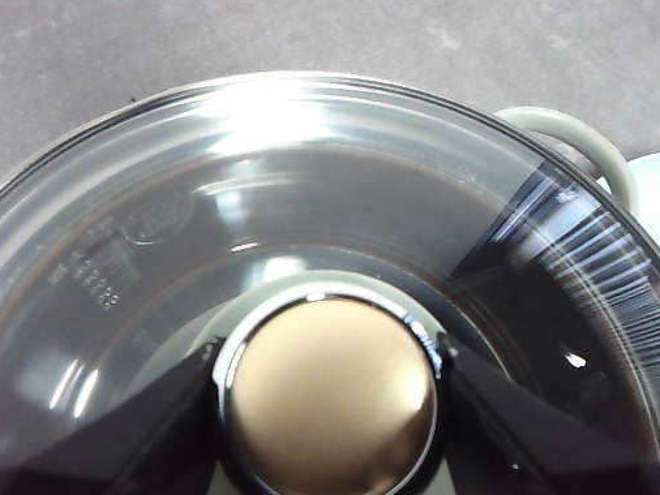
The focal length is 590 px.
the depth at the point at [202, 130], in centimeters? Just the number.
19.5
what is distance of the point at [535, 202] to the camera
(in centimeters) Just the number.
19.8
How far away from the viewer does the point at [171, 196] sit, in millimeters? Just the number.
198
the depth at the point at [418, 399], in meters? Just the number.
0.103
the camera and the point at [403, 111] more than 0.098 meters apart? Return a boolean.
true
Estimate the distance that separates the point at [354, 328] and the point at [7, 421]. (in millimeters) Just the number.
131
